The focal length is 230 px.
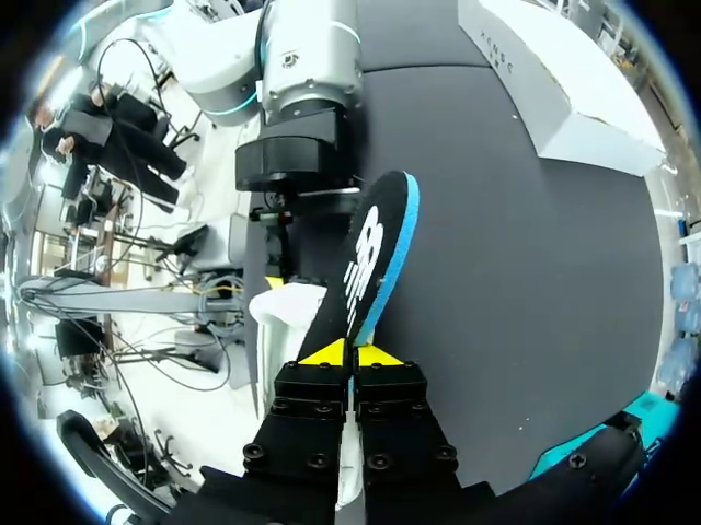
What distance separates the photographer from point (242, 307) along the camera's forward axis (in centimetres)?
96.5

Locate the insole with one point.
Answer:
(371, 257)

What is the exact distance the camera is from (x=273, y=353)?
172mm

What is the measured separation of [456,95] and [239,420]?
1802 millimetres

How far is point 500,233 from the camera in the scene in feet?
0.680

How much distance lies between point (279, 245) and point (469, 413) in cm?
27.3

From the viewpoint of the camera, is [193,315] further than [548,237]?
Yes

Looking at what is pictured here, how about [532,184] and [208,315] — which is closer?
[532,184]

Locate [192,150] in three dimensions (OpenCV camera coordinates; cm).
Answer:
(-148.5, -99.8, 160.3)

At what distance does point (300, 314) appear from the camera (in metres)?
0.145

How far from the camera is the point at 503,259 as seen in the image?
20.3cm

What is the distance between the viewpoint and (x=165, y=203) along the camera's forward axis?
133.7 centimetres

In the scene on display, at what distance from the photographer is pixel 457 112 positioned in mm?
236

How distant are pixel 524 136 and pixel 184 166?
6.918 feet

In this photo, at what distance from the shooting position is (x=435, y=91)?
248mm

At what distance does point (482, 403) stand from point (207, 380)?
107.5cm

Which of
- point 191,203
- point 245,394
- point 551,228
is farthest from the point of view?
point 191,203

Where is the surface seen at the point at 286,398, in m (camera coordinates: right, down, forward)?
(-0.024, 0.051, 0.070)
